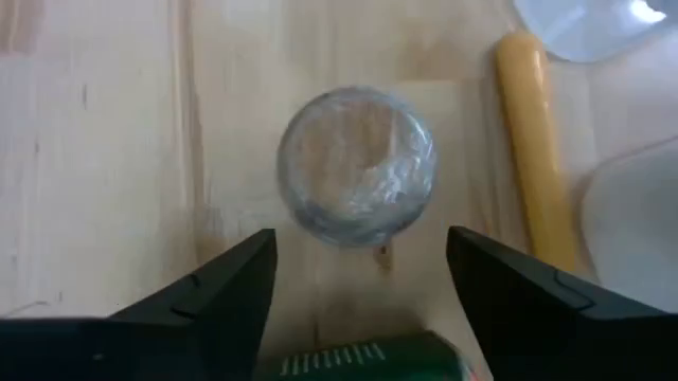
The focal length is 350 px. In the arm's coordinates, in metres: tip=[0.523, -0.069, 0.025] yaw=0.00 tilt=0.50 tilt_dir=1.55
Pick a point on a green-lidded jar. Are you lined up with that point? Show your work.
Green-lidded jar: at (413, 358)
Where the gripper would land: (364, 245)
Error right in the image ≈ 0.013 m
Error up in the image ≈ -0.034 m
Image right, in the arm's axes = (cos(yaw), sin(yaw)) = (cos(0.00), sin(0.00)) = (1.000, 0.000)
Image up, in the arm's axes = (-sin(yaw), cos(yaw)) = (0.000, 1.000)
Move = error right × image right + error up × image up = 0.013 × (1.000, 0.000) + (-0.034) × (0.000, 1.000) = (0.013, -0.034) m
Target = tip + move = (0.523, -0.069) + (0.013, -0.034) = (0.536, -0.103) m
Length of the move = √(0.013² + (-0.034)²) = 0.036 m
Lined up (within 0.02 m)? 0.036 ≥ 0.02, so no
